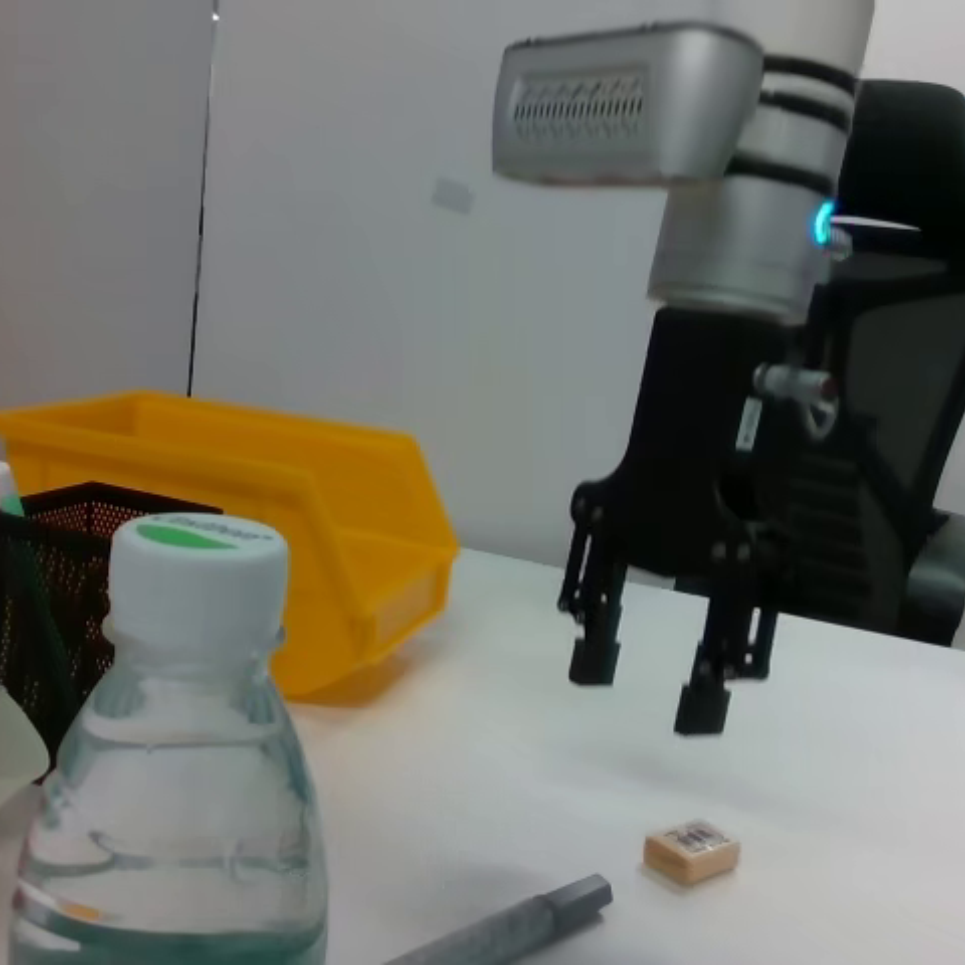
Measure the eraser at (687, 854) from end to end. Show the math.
Physical size ≈ 3.5 cm
Endpoints: (650, 867), (734, 839)
Size in pixels = √((734 − 650)² + (867 − 839)²) = 89 px
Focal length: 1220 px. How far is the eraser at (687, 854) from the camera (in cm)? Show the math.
Depth = focal length × physical size ÷ size in pixels = 1220 × 3.5 ÷ 89 = 48.0 cm
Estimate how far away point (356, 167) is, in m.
0.91
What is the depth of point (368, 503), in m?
0.69
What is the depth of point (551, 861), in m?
0.47
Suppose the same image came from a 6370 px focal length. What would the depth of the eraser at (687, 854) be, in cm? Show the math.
Depth = focal length × physical size ÷ size in pixels = 6370 × 3.5 ÷ 89 = 250.5 cm
